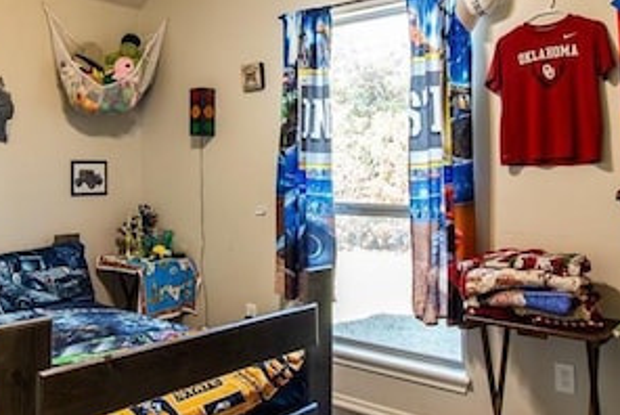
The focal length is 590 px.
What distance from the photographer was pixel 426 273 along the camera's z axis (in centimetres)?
297

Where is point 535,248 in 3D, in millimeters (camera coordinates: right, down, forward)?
(992, 171, 2822)

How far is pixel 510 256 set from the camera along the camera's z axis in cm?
264

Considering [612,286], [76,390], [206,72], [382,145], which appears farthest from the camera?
[206,72]

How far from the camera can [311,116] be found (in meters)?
3.37

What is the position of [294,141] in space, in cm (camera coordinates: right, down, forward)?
(-11, -39, 340)

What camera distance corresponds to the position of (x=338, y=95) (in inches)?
138

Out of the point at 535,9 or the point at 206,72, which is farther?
the point at 206,72

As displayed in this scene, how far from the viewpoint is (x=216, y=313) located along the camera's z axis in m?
4.04

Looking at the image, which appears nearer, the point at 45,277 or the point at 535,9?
the point at 535,9

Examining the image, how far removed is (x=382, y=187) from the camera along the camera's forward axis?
3370mm

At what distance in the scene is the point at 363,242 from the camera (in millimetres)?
3453

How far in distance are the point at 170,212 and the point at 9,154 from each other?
1188mm

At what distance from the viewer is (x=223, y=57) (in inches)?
152

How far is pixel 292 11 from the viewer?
11.5 ft

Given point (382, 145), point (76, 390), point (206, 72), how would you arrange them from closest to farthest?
point (76, 390)
point (382, 145)
point (206, 72)

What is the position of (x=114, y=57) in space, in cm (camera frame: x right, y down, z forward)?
(-138, -105, 392)

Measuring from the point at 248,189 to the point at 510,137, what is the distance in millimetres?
1658

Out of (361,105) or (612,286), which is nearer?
(612,286)

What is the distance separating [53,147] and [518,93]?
114 inches

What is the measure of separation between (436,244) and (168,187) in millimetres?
2119

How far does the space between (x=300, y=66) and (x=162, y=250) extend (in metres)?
1.62

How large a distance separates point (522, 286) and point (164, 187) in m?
2.66
